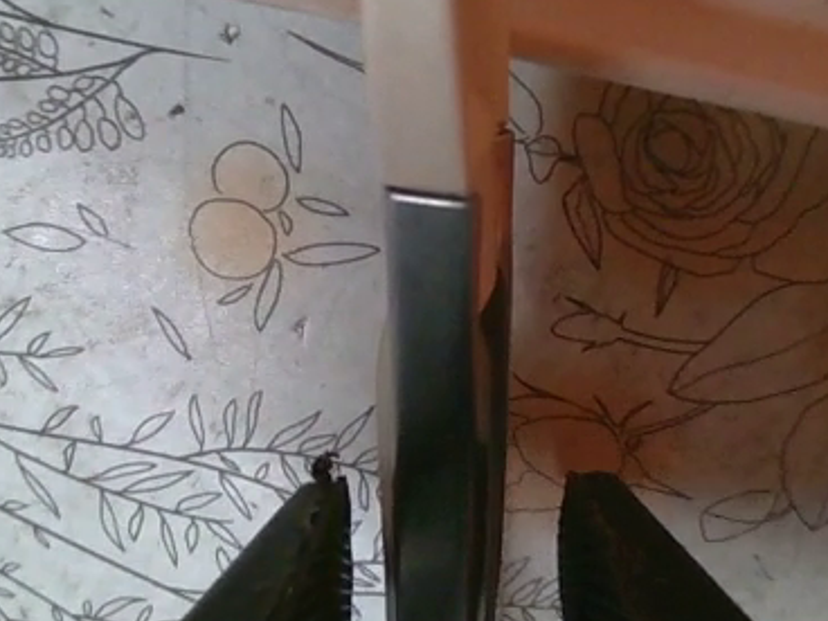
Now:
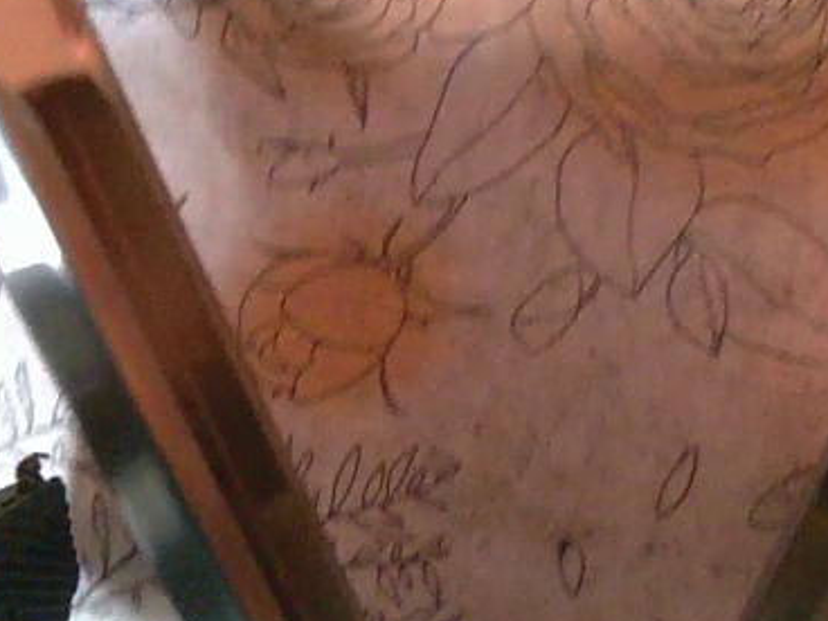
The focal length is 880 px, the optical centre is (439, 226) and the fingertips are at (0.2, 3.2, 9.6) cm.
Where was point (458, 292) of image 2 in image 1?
[671, 473]
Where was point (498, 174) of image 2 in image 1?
[751, 397]
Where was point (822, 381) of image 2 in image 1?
out of view
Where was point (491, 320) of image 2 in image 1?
[687, 504]
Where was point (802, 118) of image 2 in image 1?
out of view
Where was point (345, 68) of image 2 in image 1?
[664, 262]
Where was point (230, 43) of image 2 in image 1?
[572, 200]
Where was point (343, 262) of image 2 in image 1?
[585, 415]
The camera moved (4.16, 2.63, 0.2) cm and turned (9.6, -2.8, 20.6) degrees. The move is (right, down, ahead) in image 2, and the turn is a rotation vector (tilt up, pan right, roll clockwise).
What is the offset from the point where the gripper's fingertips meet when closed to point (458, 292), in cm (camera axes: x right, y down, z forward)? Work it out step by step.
Same point in image 1: (671, 473)
Lens distortion: small
Corrected for the turn = (671, 473) rotated by (-9.6, 2.8, -20.6) degrees = (836, 528)
Parallax in x = 836 − 458 = 378 px
Pixels from centre = 836 − 439 = 397 px
Depth = (focal length × move right − pixels from centre × move ahead) ÷ parallax = (880 × 4.16 − 397 × 0.2) ÷ 378 = (3660.8 − 79.4) ÷ 378 = 3581.4 ÷ 378 = 9.5 cm
Right of the camera = (x − centre x) × depth ÷ focal length = (458 − 439) × 9.5 ÷ 880 = 0.2 cm
Down from the camera = (y − centre y) × depth ÷ focal length = (292 − 226) × 9.5 ÷ 880 = 0.7 cm
From the fingertips = (right, down, depth) − fingertips = (0.2, 0.7, 9.5) − (0.2, 3.2, 9.6) = (0.0, -2.5, -0.1) cm
Between the fingers? no
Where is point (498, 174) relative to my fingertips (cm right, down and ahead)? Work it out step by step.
Same point in image 1: (751, 397)
Lens distortion: small
Corrected for the turn = (751, 397) rotated by (-9.6, 2.8, -20.6) degrees = (882, 420)
Parallax in x = 882 − 498 = 384 px
Pixels from centre = 882 − 439 = 443 px
Depth = (focal length × move right − pixels from centre × move ahead) ÷ parallax = (880 × 4.16 − 443 × 0.2) ÷ 384 = (3660.8 − 88.6) ÷ 384 = 3572.2 ÷ 384 = 9.3 cm
Right of the camera = (x − centre x) × depth ÷ focal length = (498 − 439) × 9.3 ÷ 880 = 0.6 cm
Down from the camera = (y − centre y) × depth ÷ focal length = (174 − 226) × 9.3 ÷ 880 = -0.5 cm
From the fingertips = (right, down, depth) − fingertips = (0.6, -0.5, 9.3) − (0.2, 3.2, 9.6) = (0.4, -3.7, -0.3) cm
Between the fingers? no
